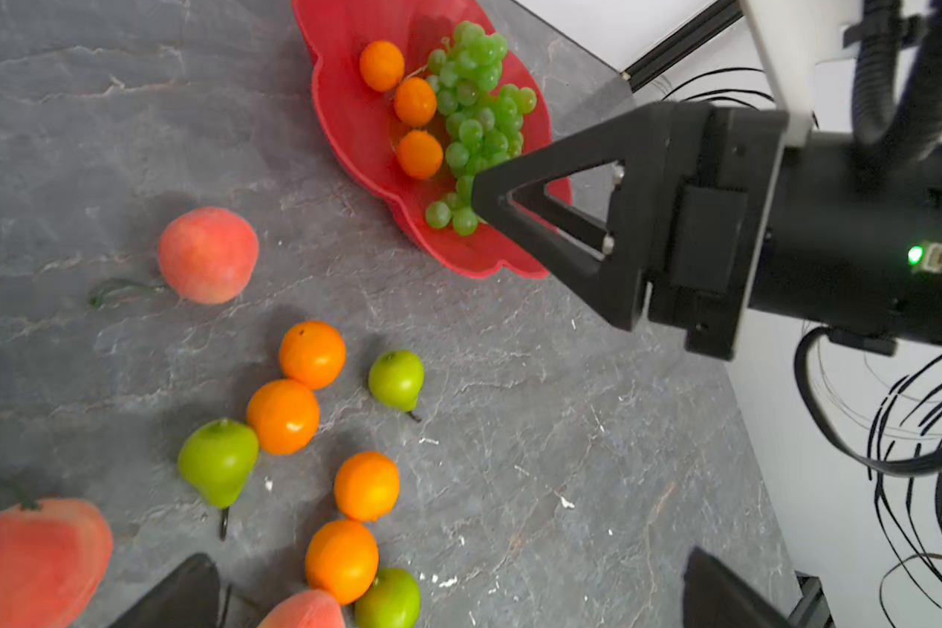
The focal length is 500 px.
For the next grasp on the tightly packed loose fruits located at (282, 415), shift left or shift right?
Left
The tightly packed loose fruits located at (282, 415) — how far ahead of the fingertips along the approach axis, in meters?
Approximately 0.119 meters
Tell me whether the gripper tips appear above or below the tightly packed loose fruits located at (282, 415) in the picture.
Below
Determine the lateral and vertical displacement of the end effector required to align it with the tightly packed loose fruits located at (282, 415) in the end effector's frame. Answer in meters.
0.076 meters to the left and 0.062 meters down
